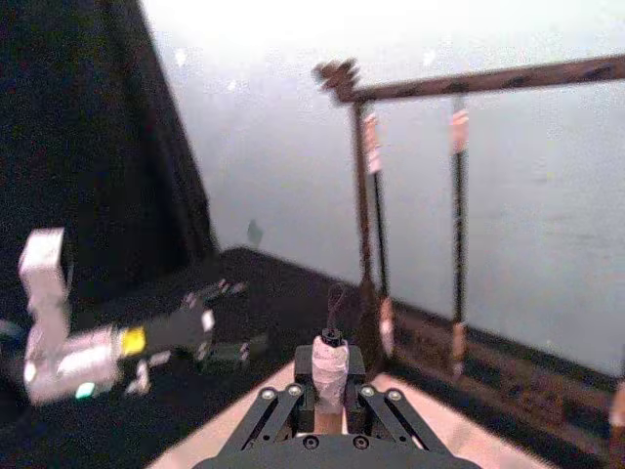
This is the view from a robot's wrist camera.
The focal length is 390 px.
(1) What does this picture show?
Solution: It shows a robot gripper holding a pale-wrapped object beside a wooden rack of hanging rods, with a white device and small items on a dark surface to the left.
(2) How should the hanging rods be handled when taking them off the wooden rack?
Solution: Lift each one off gently while steadying the rack, so the others don't swing or fall.
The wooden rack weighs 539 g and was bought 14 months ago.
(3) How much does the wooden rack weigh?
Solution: The wooden rack weighs 539 g.
(4) Length of the straight line joining the spot at (419,393) and the point located at (332,364)? (Unit: inches)
Solution: About 14.2 inches
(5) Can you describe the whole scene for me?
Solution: A black gripper is holding an upright object wrapped in pale material with a dark, looped tip, above a dark surface with a light area beneath the gripper. On the right is a carved wooden rack with dark rods with pale ends hanging from it, in front of a pale wall. On the left, a blurry white device and some small items sit near dark fabric.
(6) What's the distance to the point located at (332,364) from the camera position? (Unit: inches)
Solution: About 5.4 inches
(7) Guess how far the spot at (422,114) is from the lens. (Unit: inches)
Solution: About 19.2 inches
